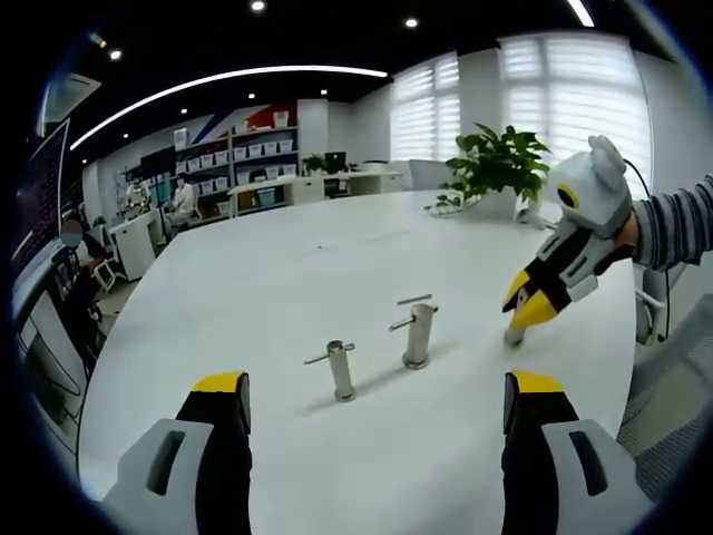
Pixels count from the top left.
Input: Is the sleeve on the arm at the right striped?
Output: Yes, it is striped.
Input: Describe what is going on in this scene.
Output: A wide fisheye view shows a large white table in an office-like room with shelves, windows and a leafy plant. Someone in a striped sleeve is using a hand-held gripper with yellow tips to hold a metal piece at the right of the table. Other metal pins stand on the table, and another gripper's jaws show along the bottom edge.
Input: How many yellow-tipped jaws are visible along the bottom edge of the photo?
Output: Two
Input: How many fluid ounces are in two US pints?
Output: Two US pints equal 32 US fluid ounces.
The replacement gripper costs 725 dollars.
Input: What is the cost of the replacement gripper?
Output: 725 dollars
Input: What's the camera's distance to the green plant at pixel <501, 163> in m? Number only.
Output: 0.7
